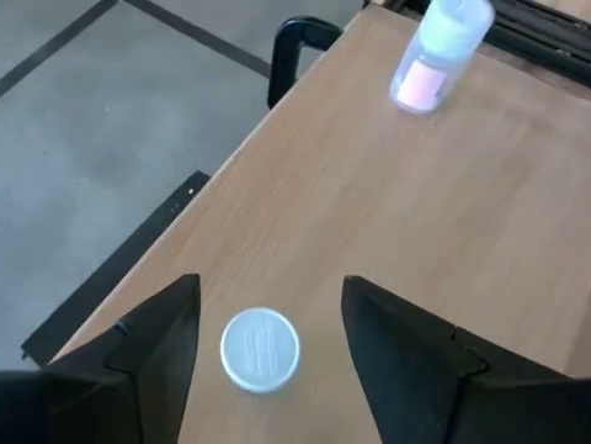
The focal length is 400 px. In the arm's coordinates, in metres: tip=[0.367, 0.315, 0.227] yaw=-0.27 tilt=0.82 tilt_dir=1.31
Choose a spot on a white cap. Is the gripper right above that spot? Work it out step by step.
White cap: at (260, 350)
Where the gripper would land: (274, 321)
Gap right in the picture: about -0.005 m
Gap up in the picture: about -0.010 m
Picture right, in the arm's axes = (cos(yaw), sin(yaw)) = (cos(-0.27), sin(-0.27)) = (0.964, -0.267)
Picture up, in the arm's axes = (-sin(yaw), cos(yaw)) = (0.267, 0.964)
Move = gap right * picture right + gap up * picture up = -0.005 * (0.964, -0.267) + (-0.010) * (0.267, 0.964) = (-0.007, -0.008) m
New position = tip + move = (0.367, 0.315) + (-0.007, -0.008) = (0.360, 0.307) m
Length of the move = sqrt((-0.007)^2 + (-0.008)^2) = 0.011 m
Lined up (within 0.02 m)? 0.011 < 0.02, so yes
